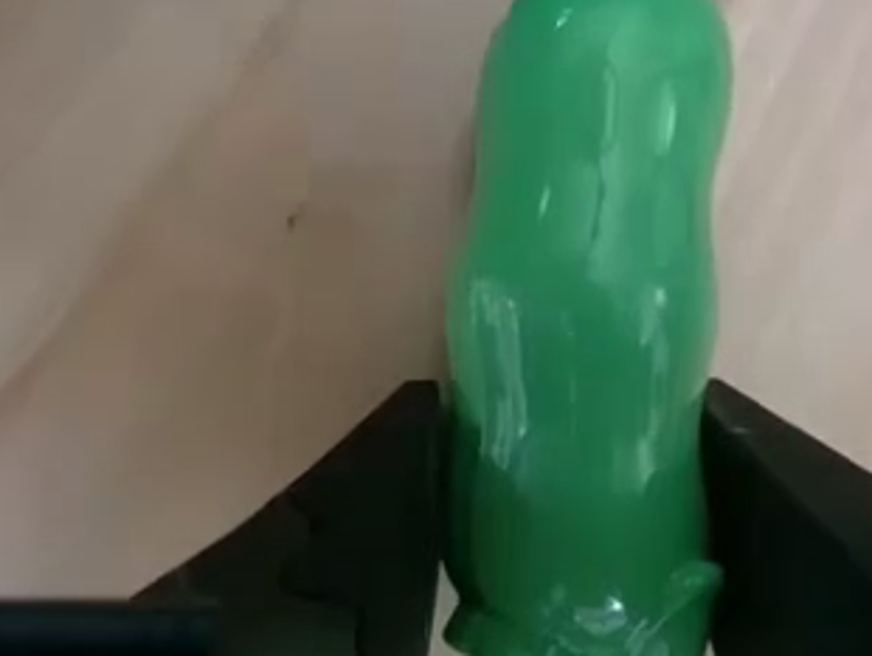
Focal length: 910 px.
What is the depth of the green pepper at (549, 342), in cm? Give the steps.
Physical size ≈ 2.4 cm
Endpoints: (449, 340), (714, 346)
Size in pixels = √((714 - 449)² + (346 - 340)²) = 265 px
Distance = focal length · physical size / size in pixels = 910 · 2.4 / 265 = 8.2 cm
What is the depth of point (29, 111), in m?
0.108
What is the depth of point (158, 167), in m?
0.109
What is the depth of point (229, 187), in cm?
10.9
